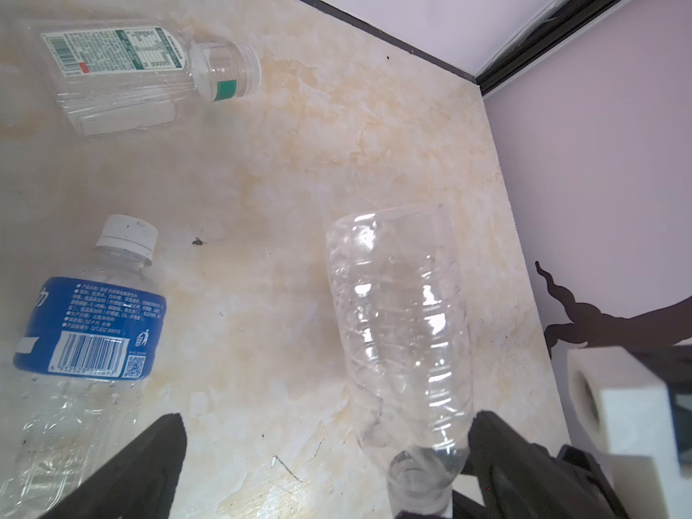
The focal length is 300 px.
**From the camera's view, which way would the green-labelled bottle at (140, 61) have to be slid to move it away from the gripper, left or right?
(A) right
(B) left**
B

**If the image were rotated a full 360 degrees, which side would the blue-labelled bottle at (93, 329) be on, right or left?
(A) left
(B) right**
A

